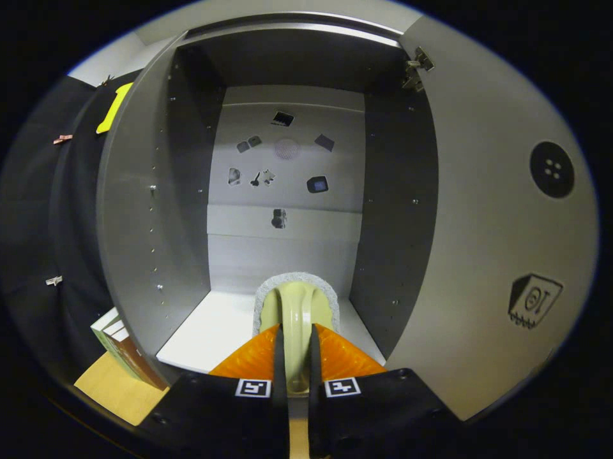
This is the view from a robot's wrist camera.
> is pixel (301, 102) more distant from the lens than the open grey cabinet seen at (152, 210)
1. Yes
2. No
1
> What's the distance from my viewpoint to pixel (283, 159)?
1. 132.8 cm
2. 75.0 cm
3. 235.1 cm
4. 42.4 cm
4
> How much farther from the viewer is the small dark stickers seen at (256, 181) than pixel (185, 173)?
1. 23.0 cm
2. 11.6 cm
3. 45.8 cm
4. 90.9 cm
2
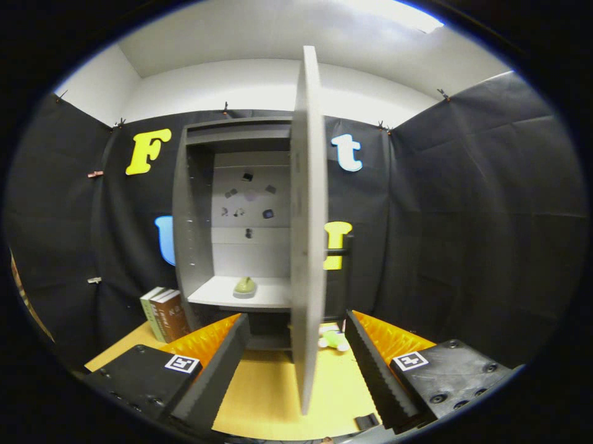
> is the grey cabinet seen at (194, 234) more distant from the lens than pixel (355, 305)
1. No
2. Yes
1
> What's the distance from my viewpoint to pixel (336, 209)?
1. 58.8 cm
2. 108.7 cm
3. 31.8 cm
2
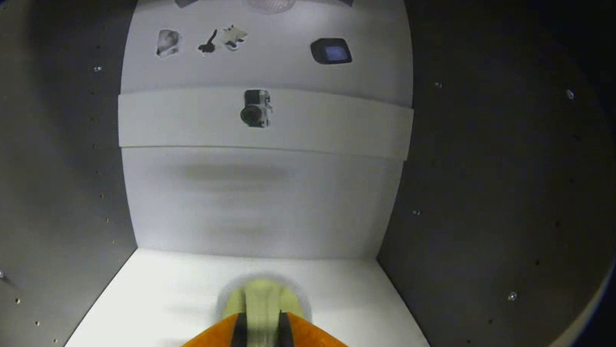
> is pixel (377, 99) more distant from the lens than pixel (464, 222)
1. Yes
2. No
1
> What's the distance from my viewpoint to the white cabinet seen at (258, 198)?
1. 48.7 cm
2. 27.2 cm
2
